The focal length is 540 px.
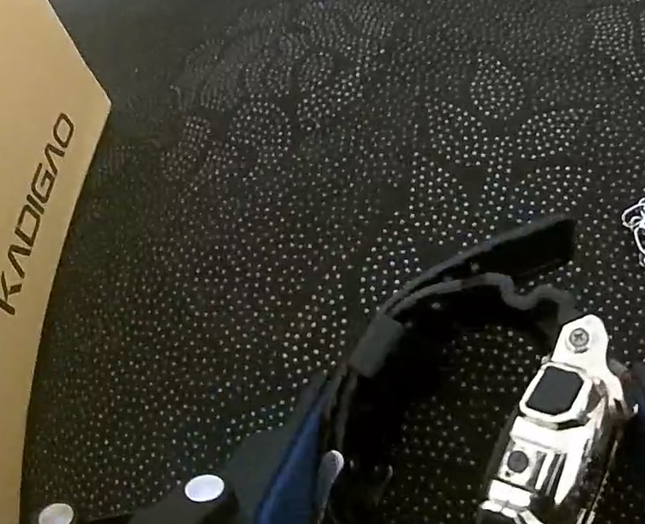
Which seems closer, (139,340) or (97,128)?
(139,340)

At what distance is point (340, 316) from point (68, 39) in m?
0.147

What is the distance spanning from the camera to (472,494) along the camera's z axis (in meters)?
0.110

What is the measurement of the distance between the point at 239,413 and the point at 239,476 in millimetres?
52

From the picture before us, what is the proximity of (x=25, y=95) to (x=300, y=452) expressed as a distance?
148 mm

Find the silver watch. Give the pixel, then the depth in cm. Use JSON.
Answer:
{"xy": [551, 473], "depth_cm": 6.9}

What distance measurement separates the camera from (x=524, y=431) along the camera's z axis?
73 mm

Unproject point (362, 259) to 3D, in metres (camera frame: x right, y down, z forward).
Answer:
(0.011, -0.001, 0.146)

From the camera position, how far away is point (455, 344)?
12.8 centimetres

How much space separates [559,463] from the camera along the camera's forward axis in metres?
0.069

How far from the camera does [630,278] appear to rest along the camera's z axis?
0.397 ft

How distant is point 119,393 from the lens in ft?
0.488

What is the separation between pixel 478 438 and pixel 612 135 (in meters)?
0.099

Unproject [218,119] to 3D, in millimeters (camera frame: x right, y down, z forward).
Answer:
(-40, -51, 191)

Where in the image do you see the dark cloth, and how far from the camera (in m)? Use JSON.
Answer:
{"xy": [383, 94], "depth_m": 0.174}

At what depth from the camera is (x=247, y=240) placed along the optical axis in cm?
16.0

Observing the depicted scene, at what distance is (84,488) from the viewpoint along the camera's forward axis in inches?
5.43

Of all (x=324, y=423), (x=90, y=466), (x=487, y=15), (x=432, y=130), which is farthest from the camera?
(x=487, y=15)

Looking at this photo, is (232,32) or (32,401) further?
(232,32)
